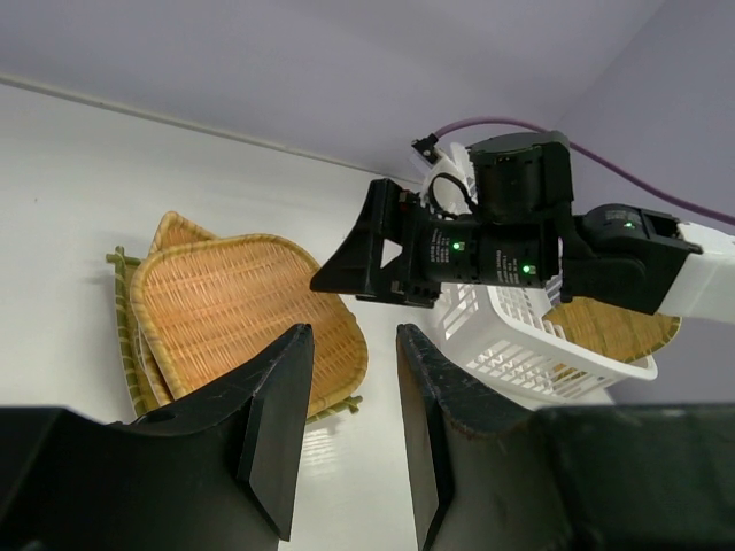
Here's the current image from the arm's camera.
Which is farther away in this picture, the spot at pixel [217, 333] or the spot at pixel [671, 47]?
the spot at pixel [671, 47]
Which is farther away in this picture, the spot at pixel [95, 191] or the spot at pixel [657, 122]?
the spot at pixel [657, 122]
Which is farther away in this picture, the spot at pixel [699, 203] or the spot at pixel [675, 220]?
the spot at pixel [699, 203]
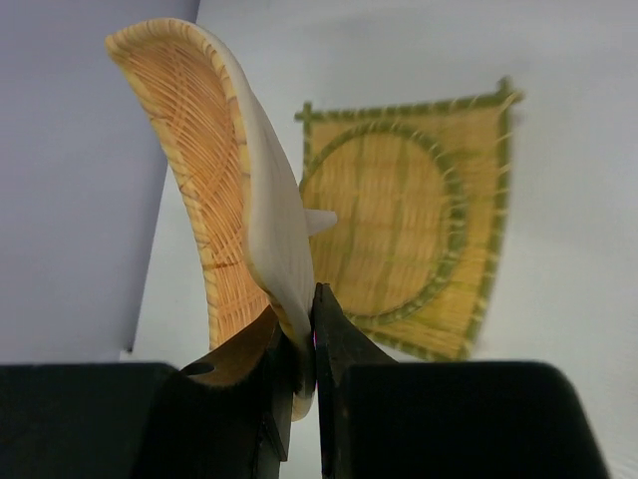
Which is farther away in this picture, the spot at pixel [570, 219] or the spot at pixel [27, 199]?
the spot at pixel [27, 199]
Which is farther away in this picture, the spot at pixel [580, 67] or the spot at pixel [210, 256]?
the spot at pixel [580, 67]
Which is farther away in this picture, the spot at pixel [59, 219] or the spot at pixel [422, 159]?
the spot at pixel [59, 219]
